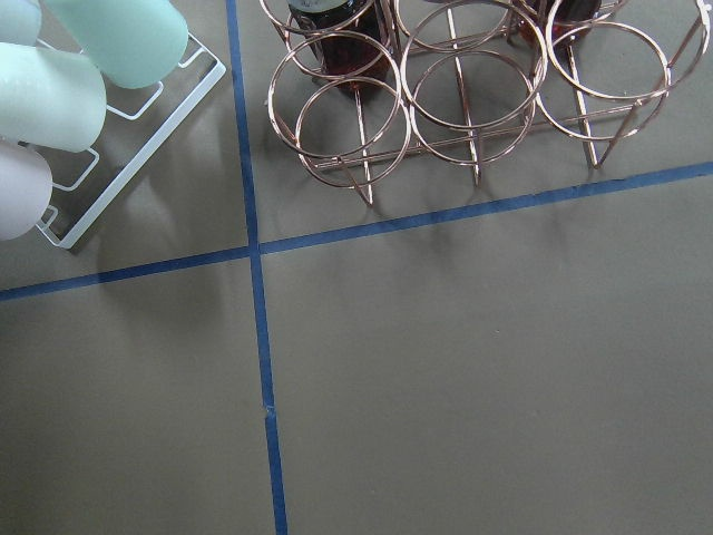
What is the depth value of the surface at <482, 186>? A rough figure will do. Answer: Approx. 0.41 m
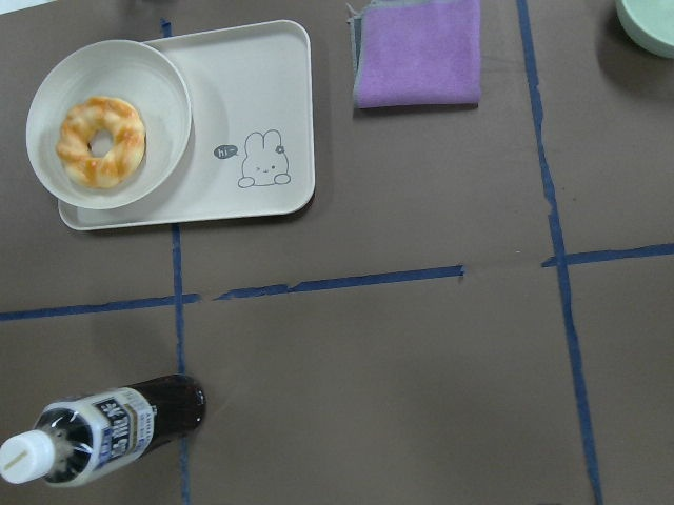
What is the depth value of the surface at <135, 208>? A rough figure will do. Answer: Approx. 0.56 m
